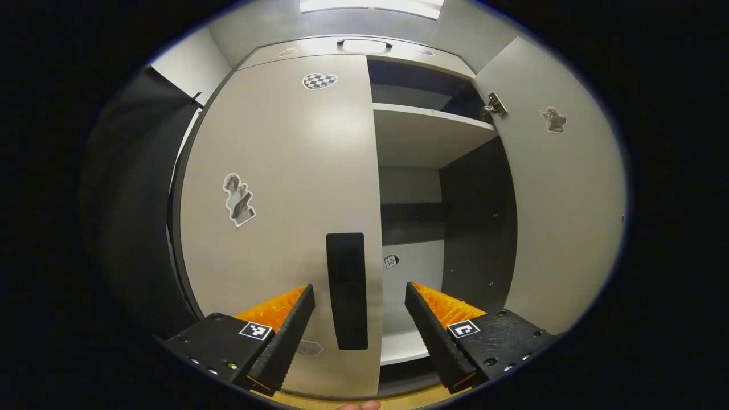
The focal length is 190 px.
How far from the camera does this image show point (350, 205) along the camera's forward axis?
16.8 cm

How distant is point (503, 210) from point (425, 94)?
32.7 centimetres

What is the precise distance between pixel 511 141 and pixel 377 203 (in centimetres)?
25.7

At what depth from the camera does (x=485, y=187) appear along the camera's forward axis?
307 millimetres

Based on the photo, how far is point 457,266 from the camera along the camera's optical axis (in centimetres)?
41.1

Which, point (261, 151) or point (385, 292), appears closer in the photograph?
point (261, 151)

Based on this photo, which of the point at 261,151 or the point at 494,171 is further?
the point at 494,171

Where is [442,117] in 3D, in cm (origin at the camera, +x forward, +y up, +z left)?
(22.1, 15.3, -11.7)

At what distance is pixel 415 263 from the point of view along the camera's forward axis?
0.49 metres

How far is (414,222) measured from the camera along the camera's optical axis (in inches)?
19.42

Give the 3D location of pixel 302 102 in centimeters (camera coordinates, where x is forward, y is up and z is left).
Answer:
(17.6, 14.5, 7.3)

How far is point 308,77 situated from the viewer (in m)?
0.18

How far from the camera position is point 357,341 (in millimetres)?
125

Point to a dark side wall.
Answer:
(478, 228)

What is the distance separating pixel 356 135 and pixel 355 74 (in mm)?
132

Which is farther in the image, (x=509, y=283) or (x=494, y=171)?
(x=494, y=171)

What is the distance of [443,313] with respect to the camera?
86 mm

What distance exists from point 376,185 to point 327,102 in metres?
0.13
